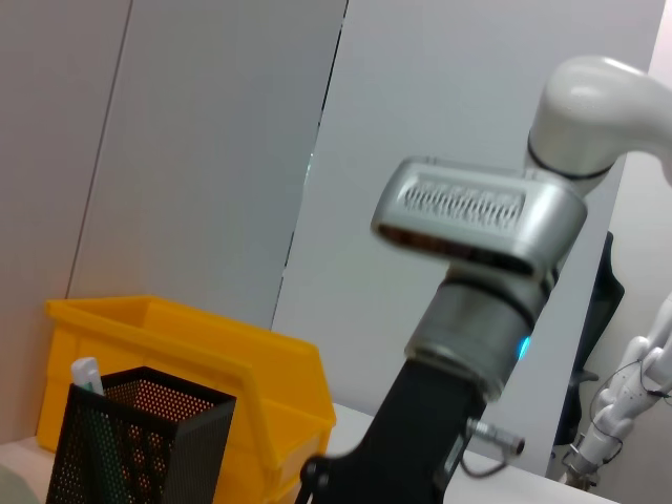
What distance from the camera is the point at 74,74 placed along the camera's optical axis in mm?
493

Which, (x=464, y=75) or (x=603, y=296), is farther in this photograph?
(x=603, y=296)

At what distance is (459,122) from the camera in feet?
2.773

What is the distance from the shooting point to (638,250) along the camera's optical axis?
8.316 ft

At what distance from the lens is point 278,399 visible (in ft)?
1.901

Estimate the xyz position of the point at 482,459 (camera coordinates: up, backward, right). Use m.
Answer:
(-0.243, -0.767, 0.183)

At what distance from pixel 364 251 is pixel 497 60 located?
0.303 metres

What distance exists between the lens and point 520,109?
824 mm

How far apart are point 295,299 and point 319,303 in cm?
3.6

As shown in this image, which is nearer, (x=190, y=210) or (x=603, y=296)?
(x=190, y=210)

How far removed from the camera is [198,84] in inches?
25.04

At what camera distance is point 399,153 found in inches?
34.12

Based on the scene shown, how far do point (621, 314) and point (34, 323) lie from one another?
2.461 metres

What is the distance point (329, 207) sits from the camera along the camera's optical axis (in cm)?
89.2

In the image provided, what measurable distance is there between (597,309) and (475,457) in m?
1.914

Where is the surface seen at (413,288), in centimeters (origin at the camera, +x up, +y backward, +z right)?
(-4.4, -85.5, 11.3)

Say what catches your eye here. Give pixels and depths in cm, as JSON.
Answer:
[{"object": "holder", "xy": [138, 445], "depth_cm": 34.7}, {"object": "bin", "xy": [210, 361], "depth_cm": 45.9}]

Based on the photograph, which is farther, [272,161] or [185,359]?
[272,161]
